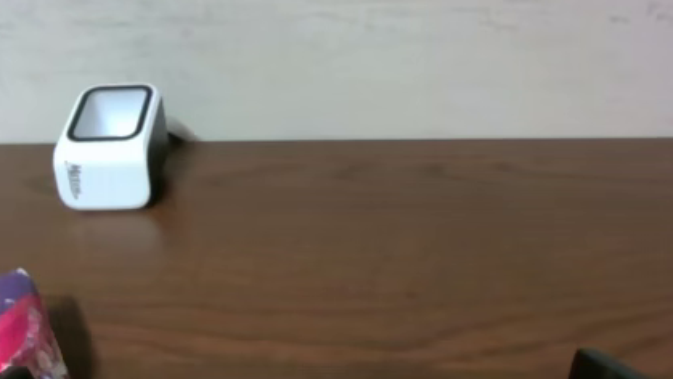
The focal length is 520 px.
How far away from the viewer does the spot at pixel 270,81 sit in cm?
58.9 centimetres
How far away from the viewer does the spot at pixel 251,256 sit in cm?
41.2 centimetres
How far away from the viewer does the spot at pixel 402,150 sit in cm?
59.0 centimetres
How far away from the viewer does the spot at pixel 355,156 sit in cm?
57.4 centimetres
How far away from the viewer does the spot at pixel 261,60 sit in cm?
57.8 centimetres
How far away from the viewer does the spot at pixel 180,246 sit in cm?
42.4 centimetres
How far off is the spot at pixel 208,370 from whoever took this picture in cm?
30.8 centimetres
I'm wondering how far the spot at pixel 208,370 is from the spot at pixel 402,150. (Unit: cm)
35.4 centimetres
